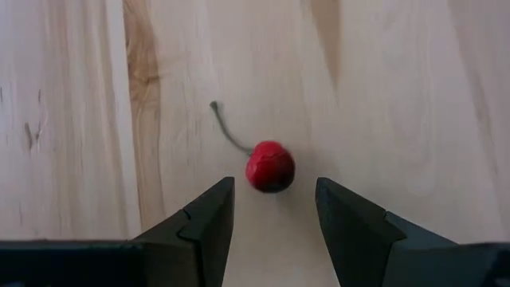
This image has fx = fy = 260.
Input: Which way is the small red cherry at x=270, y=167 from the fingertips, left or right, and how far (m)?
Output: left by 0.004 m
